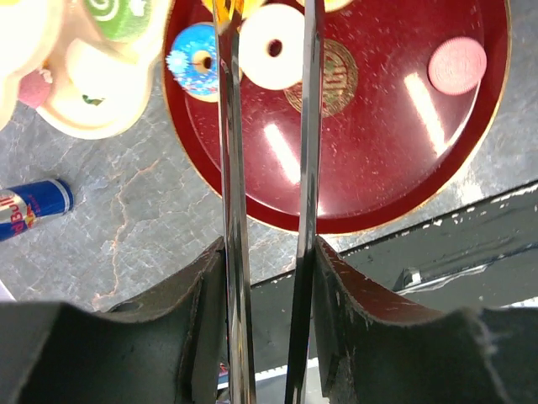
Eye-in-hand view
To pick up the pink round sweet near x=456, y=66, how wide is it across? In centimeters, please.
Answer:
around 5cm
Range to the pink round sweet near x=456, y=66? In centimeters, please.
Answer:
around 28cm
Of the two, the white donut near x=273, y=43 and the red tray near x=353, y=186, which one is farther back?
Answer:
the red tray
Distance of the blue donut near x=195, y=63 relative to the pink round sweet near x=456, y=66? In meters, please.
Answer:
around 0.23m
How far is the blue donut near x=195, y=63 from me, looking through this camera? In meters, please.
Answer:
around 0.30m
